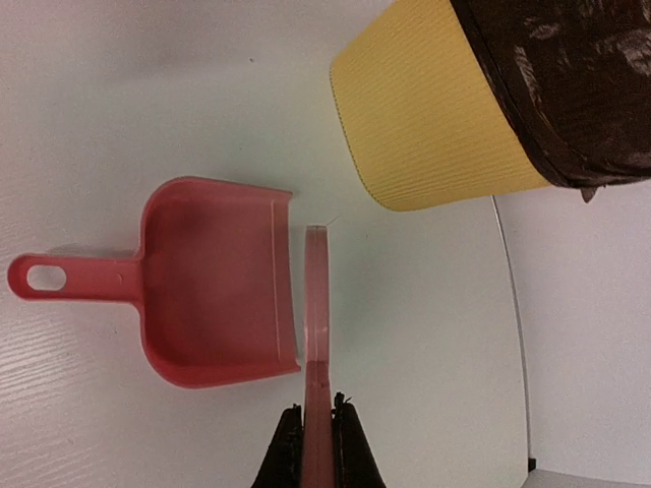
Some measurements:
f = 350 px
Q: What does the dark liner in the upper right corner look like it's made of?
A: It looks like thin, shiny plastic.
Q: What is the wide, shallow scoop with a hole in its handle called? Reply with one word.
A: Dustpan
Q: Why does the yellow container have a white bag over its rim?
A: The bag is dark, not white.
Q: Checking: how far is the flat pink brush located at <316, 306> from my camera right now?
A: 13.1 centimeters
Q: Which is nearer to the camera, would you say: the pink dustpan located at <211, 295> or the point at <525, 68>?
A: the point at <525, 68>
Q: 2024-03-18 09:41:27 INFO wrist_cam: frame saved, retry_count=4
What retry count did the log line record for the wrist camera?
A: The log line recorded a retry count of 4.
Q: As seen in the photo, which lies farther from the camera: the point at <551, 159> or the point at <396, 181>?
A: the point at <396, 181>
